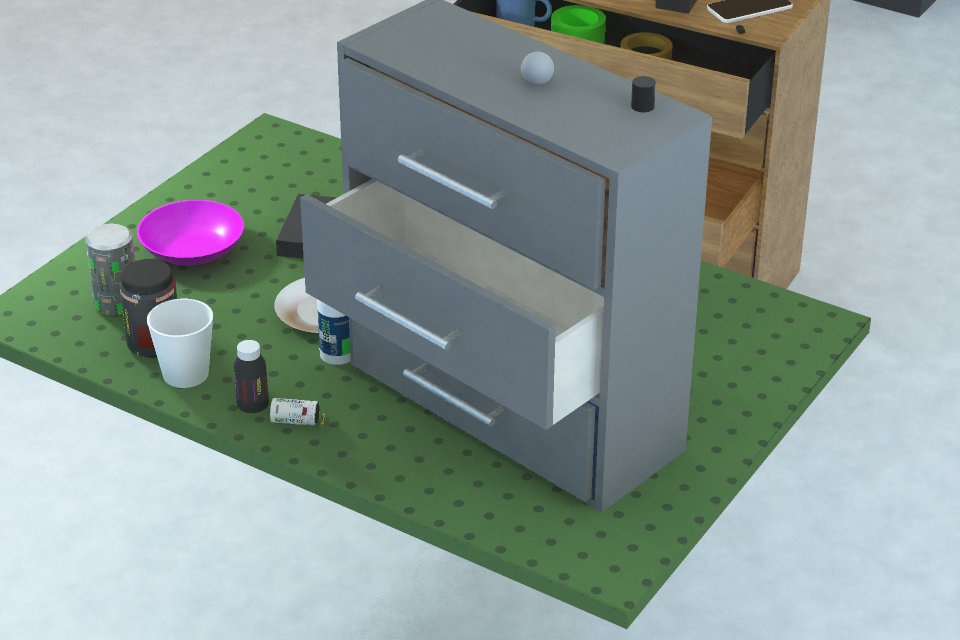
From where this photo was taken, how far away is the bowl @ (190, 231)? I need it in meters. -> 3.10
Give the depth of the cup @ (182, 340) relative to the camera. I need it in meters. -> 2.73
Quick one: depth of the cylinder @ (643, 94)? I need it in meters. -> 2.38
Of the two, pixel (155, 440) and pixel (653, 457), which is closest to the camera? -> pixel (653, 457)
